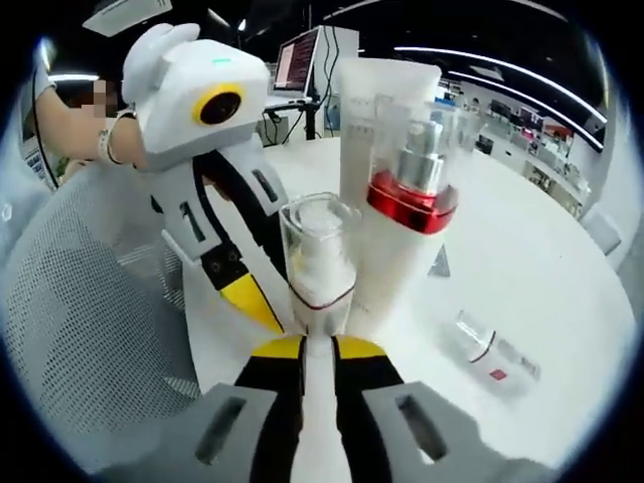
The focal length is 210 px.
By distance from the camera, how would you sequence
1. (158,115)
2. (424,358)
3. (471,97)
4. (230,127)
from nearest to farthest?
(158,115) → (230,127) → (424,358) → (471,97)

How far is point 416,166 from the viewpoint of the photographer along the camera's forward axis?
7.4 centimetres

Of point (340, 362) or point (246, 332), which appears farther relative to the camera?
point (246, 332)

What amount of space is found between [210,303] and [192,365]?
0.07 m

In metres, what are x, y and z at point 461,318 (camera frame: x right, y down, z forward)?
(0.119, 0.065, 0.141)

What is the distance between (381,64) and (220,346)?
0.23 metres

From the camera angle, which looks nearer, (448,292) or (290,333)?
(290,333)

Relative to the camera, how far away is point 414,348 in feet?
0.49

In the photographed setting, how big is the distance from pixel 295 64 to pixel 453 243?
677mm

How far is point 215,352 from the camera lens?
0.14 m

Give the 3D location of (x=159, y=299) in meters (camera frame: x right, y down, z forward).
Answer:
(-0.178, 0.064, 0.180)

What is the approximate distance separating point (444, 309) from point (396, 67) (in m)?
0.20

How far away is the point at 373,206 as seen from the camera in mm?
92

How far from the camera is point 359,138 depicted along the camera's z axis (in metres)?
0.11

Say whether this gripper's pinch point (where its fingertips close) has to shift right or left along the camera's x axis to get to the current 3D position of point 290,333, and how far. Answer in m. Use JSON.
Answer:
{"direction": "left", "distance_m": 0.036}

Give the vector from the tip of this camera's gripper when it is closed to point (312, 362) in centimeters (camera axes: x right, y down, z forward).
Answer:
(-1.7, 3.8, 1.7)

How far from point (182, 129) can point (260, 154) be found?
0.07 metres

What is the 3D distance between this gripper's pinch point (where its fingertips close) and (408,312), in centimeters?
8.6

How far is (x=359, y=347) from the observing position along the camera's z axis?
0.09m

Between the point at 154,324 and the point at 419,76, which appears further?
the point at 154,324

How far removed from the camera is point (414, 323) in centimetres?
16.8

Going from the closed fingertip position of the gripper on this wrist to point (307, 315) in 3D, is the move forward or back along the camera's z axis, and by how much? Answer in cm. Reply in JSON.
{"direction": "back", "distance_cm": 2.0}

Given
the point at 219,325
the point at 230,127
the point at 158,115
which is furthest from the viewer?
the point at 219,325

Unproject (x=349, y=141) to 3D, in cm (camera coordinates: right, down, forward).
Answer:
(1.7, -5.8, 11.2)

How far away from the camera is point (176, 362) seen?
0.436 ft

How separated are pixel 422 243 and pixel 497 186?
0.59m

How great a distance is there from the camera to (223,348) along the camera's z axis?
5.83 inches
